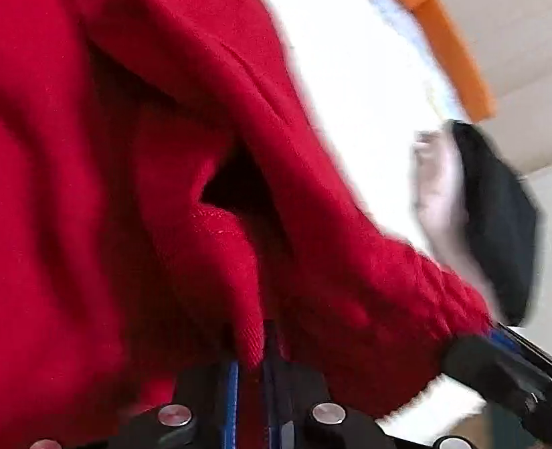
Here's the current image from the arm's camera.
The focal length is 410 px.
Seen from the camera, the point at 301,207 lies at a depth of 14 centimetres.
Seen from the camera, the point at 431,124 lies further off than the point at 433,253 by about 23 centimetres.
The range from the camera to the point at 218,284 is 12 centimetres.
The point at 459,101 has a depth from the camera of 111 centimetres.
